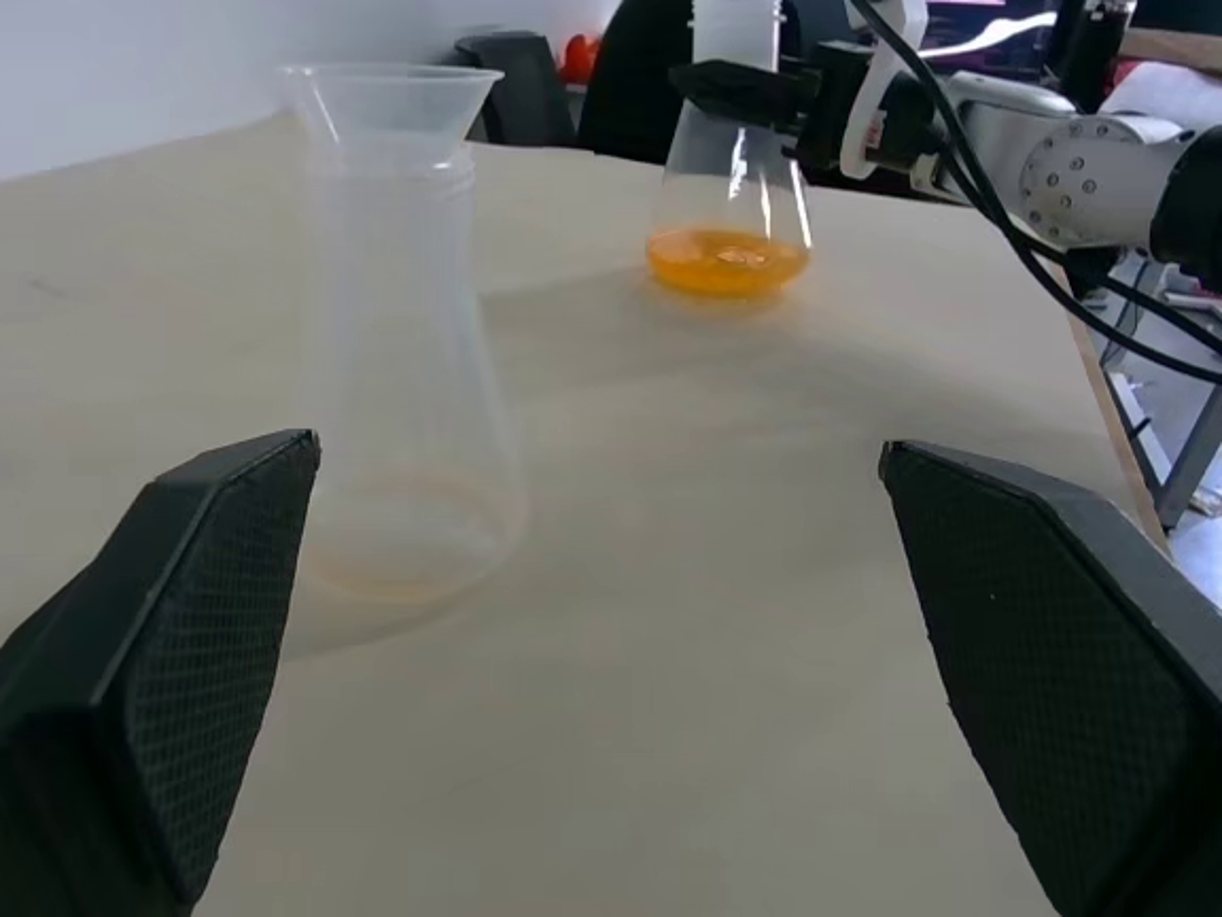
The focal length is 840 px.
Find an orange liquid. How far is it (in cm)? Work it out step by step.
Position in the image: (696, 260)
Endpoints: (650, 262), (807, 262)
Size in the image = 807 - 650 = 157 px
True size ≈ 8.3 cm
Depth = focal length × true size / size in the image = 840 × 8.3 / 157 = 44.4 cm
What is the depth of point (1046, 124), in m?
0.344
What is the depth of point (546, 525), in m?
0.267
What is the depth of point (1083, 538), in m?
0.069
